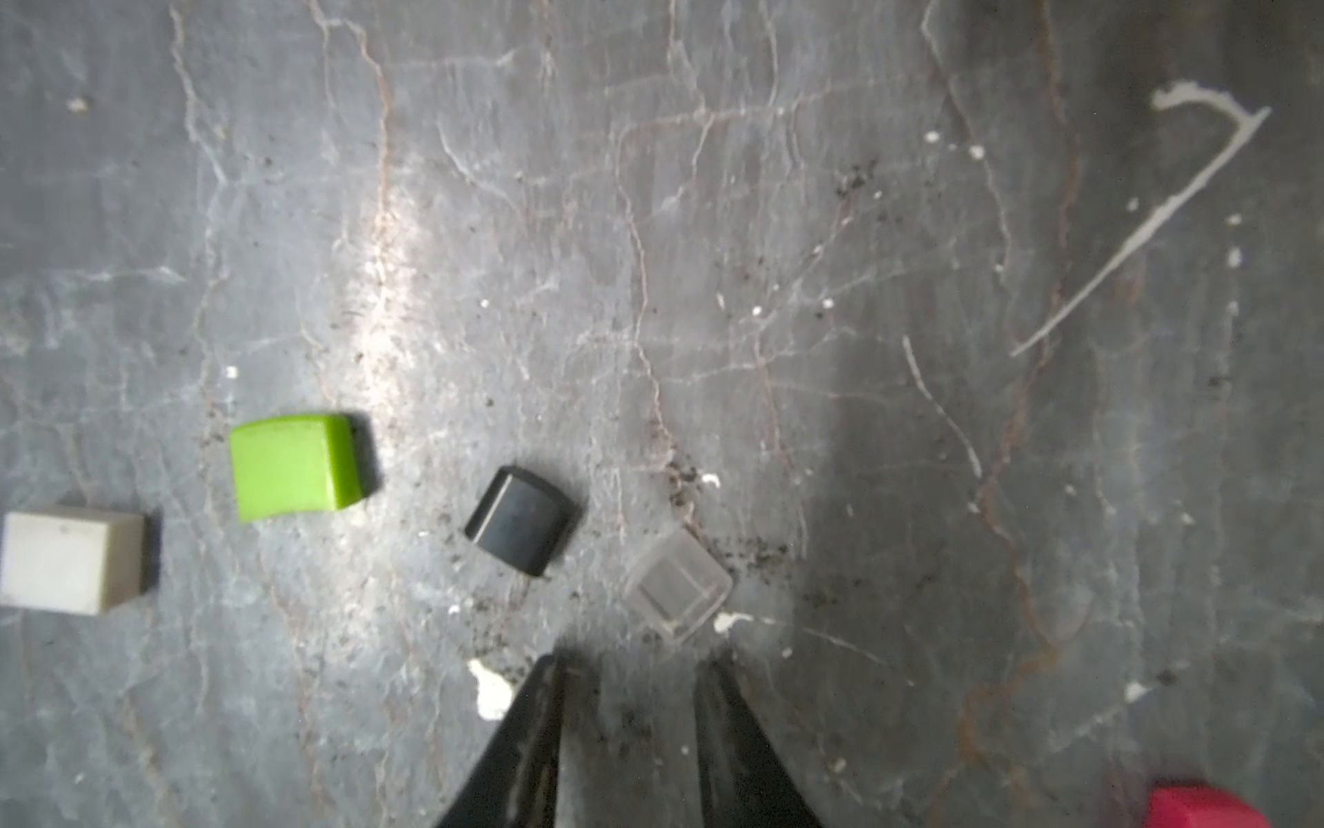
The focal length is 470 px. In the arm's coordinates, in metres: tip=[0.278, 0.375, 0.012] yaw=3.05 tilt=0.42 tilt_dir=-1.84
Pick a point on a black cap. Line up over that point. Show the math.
Black cap: pixel (521, 519)
Where the gripper would land: (641, 672)
Gap right in the image ≈ -0.023 m
Gap up in the image ≈ 0.032 m
Image right, in the arm's axes = (cos(yaw), sin(yaw)) = (cos(3.05), sin(3.05)) = (-0.996, 0.091)
Image up, in the arm's axes = (-sin(yaw), cos(yaw)) = (-0.091, -0.996)
Move = gap right * image right + gap up * image up = -0.023 * (-0.996, 0.091) + 0.032 * (-0.091, -0.996) = (0.020, -0.034) m
New position = tip + move = (0.278, 0.375) + (0.020, -0.034) = (0.298, 0.341) m
Distance to move = sqrt(0.020^2 + (-0.034)^2) = 0.039 m
Lined up before moving (within 0.02 m)? 0.039 >= 0.02, so no
